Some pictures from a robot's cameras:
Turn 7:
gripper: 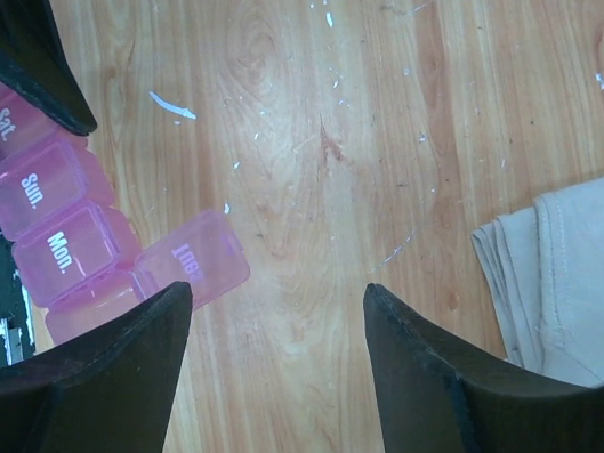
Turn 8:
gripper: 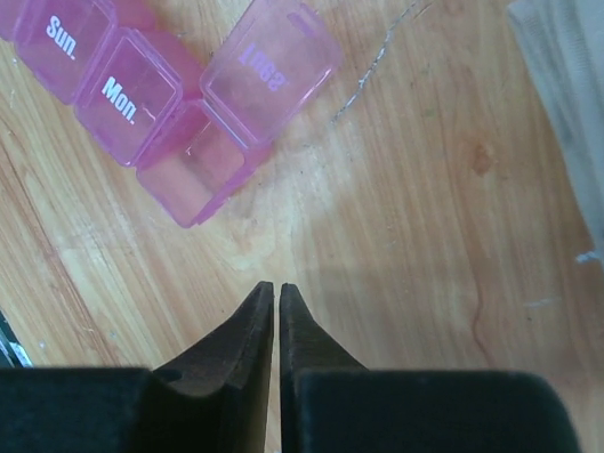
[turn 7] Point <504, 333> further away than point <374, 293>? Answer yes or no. yes
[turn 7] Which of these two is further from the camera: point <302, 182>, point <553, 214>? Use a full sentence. Measured from the camera, the farther of point <302, 182> and point <553, 214> is point <302, 182>.
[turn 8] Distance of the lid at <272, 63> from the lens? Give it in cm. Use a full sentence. By my estimate, the lid at <272, 63> is 12.1 centimeters from the camera.
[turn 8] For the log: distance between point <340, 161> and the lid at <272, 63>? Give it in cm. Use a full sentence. The straight-line distance between point <340, 161> and the lid at <272, 63> is 4.1 centimeters.
